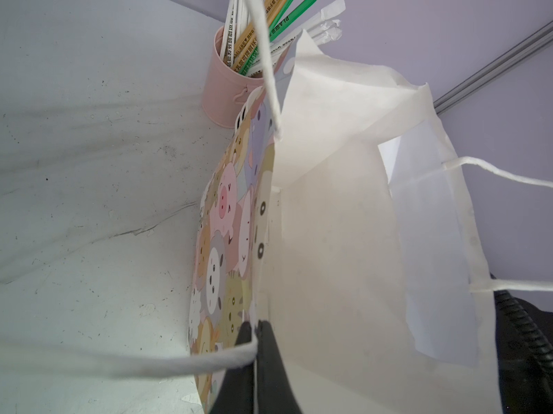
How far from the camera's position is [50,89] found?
303mm

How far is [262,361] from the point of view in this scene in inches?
2.85

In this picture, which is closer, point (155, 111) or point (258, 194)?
point (258, 194)

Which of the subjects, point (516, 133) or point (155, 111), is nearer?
point (155, 111)

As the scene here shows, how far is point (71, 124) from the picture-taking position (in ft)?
0.995

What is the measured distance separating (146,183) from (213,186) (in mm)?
171

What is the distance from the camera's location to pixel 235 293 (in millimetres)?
116

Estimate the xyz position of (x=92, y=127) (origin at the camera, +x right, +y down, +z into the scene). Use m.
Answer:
(-0.268, -0.109, 0.315)

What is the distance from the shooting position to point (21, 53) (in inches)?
11.72

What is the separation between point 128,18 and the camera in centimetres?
38.7

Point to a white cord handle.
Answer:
(147, 362)

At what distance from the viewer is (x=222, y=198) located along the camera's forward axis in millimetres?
176

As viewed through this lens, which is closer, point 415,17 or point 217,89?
point 217,89

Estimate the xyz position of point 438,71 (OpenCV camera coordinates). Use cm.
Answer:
(43.5, -34.3, 67.1)

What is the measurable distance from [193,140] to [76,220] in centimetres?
19.7

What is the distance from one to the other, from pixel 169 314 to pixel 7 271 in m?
0.183

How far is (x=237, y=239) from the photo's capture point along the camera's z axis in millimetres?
128

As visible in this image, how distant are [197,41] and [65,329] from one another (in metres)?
0.482
